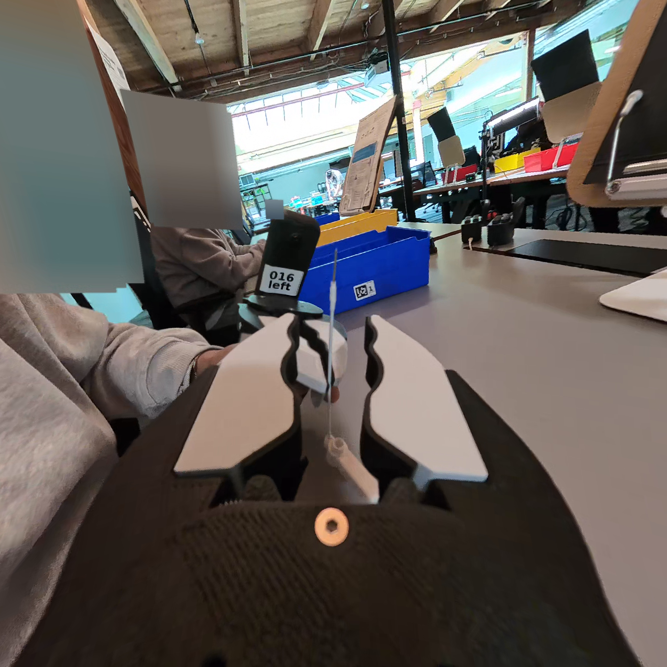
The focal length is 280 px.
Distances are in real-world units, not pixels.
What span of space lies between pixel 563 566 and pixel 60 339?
413 millimetres

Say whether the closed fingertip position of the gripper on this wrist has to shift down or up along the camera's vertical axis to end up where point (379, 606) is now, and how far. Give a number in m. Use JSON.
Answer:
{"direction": "down", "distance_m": 0.048}

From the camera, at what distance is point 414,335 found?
407mm

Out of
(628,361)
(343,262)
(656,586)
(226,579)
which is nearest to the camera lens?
(226,579)

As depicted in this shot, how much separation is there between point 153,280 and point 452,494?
4.461 feet

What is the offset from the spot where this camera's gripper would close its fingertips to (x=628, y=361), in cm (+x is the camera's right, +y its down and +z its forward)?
(28.0, 3.3, 12.0)

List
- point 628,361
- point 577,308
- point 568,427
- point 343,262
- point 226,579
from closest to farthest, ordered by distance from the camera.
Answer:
point 226,579 → point 568,427 → point 628,361 → point 577,308 → point 343,262

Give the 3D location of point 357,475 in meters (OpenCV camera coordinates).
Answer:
(0.019, 0.112, 0.220)

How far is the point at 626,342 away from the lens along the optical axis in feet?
0.94

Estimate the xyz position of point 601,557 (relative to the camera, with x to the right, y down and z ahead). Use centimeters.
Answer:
(14.6, 12.2, 15.2)

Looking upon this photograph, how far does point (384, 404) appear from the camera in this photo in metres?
0.08

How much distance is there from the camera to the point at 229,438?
0.07 metres

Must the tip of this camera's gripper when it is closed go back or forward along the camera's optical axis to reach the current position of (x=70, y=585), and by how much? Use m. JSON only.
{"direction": "back", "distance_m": 0.100}

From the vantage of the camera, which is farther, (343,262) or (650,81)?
(343,262)

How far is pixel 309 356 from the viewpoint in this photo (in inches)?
6.97

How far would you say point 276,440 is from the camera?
7.0 centimetres

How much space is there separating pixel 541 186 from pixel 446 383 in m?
2.36

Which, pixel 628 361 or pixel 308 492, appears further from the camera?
pixel 628 361

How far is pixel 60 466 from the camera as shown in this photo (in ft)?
0.62

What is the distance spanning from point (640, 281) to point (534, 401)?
28.8 centimetres

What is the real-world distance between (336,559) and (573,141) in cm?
257.3

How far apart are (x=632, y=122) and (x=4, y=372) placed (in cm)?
60.1

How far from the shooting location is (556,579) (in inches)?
1.89

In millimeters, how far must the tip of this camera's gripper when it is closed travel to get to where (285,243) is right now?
142

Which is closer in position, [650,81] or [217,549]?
[217,549]

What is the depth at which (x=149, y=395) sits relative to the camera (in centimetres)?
34.2

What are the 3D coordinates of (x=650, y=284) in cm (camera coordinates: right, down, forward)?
(40.9, -6.3, 36.1)
